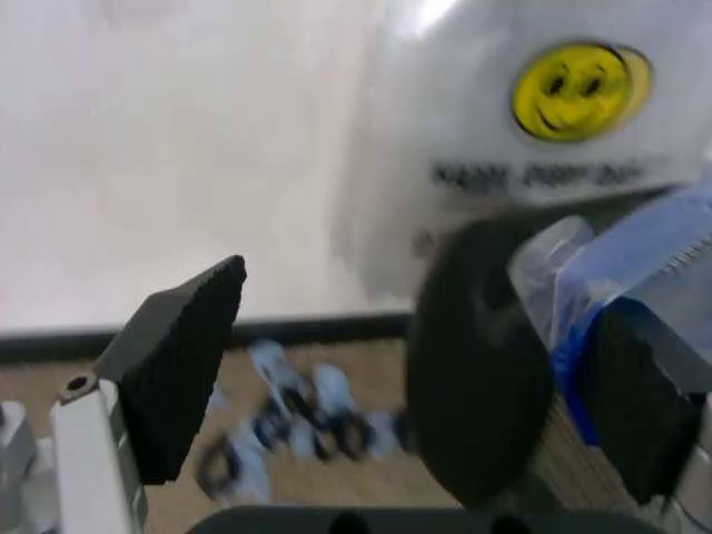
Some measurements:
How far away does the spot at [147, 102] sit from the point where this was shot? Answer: 305 millimetres
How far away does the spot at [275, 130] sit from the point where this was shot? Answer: 342 millimetres
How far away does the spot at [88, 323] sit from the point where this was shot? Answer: 449 millimetres
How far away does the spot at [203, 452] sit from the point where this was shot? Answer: 464 millimetres
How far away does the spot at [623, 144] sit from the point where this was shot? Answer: 327 millimetres
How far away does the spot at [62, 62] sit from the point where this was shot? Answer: 277 millimetres
